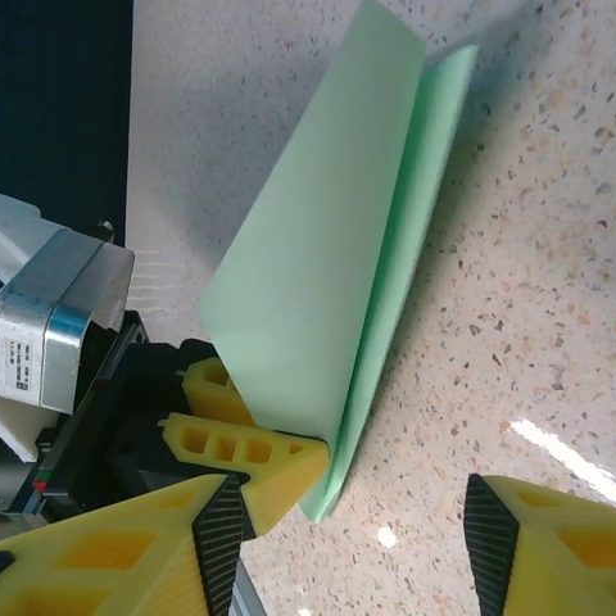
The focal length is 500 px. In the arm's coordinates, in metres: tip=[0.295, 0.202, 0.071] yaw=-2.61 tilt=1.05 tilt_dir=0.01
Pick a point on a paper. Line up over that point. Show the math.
Paper: at (302, 304)
Where the gripper would land: (566, 442)
Offset right in the image ≈ -0.059 m
Offset up in the image ≈ 0.037 m
Image right, in the arm's axes = (cos(yaw), sin(yaw)) = (cos(-2.61), sin(-2.61)) = (-0.862, -0.507)
Image up, in the arm's axes = (-sin(yaw), cos(yaw)) = (0.507, -0.862)
Move = offset right × image right + offset up × image up = -0.059 × (-0.862, -0.507) + 0.037 × (0.507, -0.862) = (0.070, -0.002) m
New position = tip + move = (0.295, 0.202) + (0.070, -0.002) = (0.365, 0.200) m
Distance to move = √(0.070² + (-0.002)²) = 0.070 m
Lined up before the move (within 0.02 m)? 0.070 ≥ 0.02, so no
